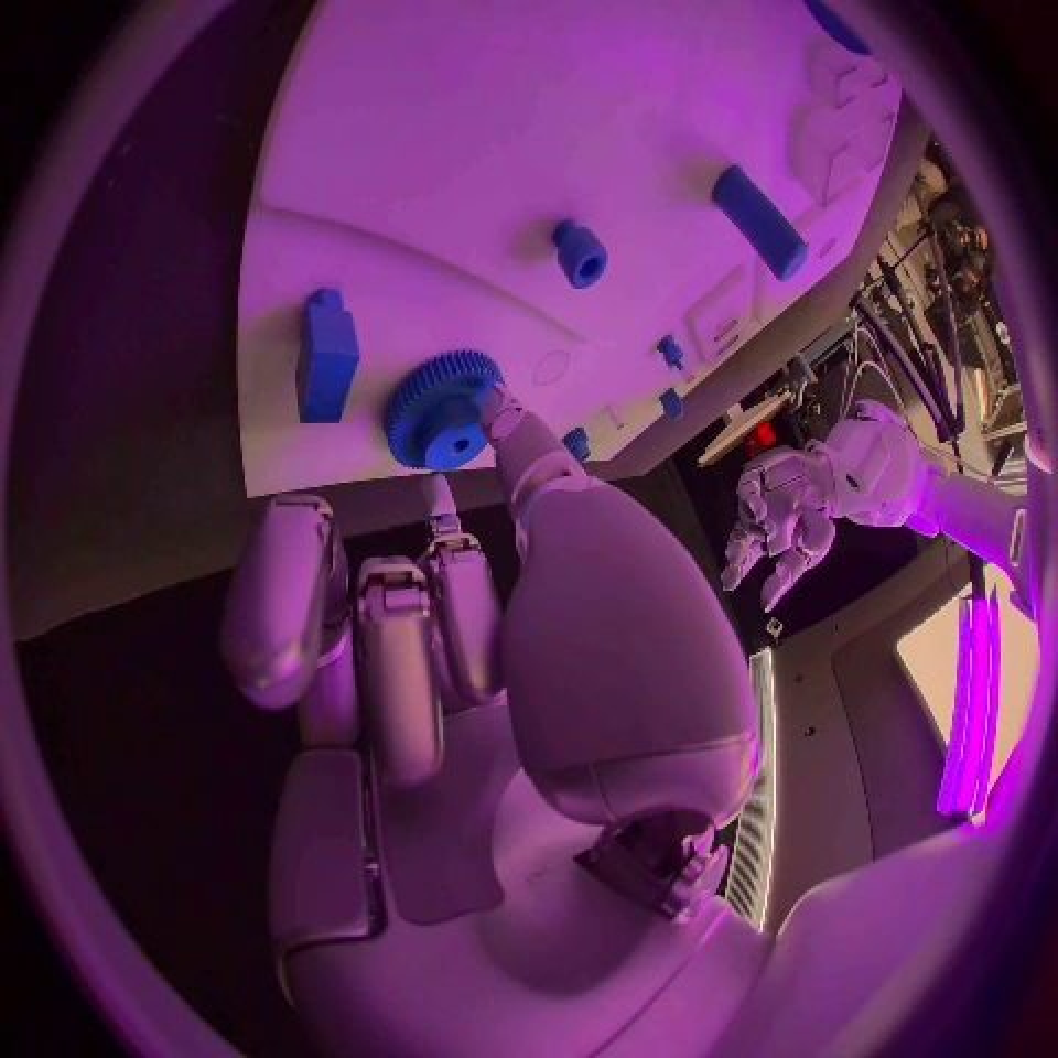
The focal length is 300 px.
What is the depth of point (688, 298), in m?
0.15
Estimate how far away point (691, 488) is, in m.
2.44
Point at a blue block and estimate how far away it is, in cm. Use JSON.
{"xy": [327, 355], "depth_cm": 5.8}
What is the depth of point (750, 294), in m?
0.16
